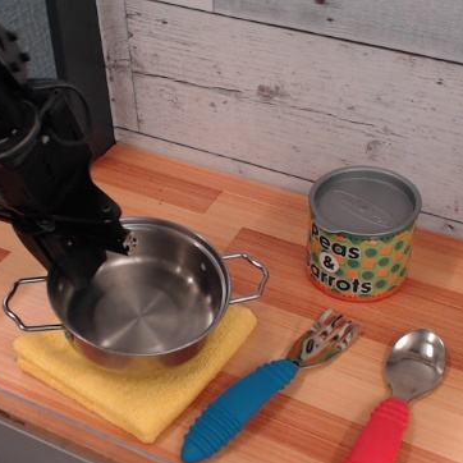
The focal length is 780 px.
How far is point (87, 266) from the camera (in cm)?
44.4
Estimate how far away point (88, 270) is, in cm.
44.6
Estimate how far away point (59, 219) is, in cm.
40.8
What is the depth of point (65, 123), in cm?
39.2
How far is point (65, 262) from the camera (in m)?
0.43
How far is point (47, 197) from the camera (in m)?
0.39
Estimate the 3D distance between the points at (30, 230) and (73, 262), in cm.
2.9
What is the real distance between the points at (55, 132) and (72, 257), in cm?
6.8
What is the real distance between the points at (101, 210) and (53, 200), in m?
0.03
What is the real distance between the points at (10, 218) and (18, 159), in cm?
6.1
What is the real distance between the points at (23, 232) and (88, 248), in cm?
3.8
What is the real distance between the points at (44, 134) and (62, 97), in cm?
2.1
